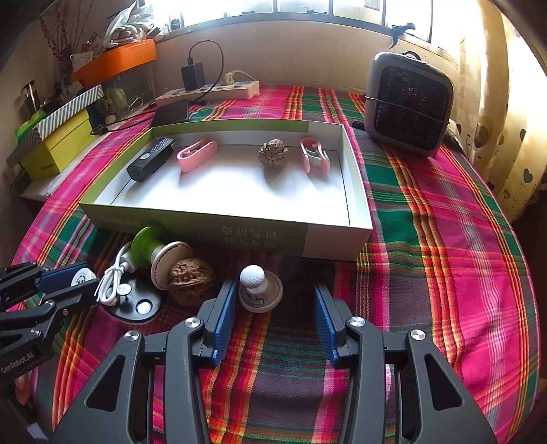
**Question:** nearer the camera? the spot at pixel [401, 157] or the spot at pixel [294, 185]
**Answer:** the spot at pixel [294, 185]

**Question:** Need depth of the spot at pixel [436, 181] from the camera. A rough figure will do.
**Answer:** 20 centimeters

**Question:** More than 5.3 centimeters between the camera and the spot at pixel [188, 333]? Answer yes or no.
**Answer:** yes

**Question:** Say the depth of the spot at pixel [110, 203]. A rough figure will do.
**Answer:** 18 centimeters

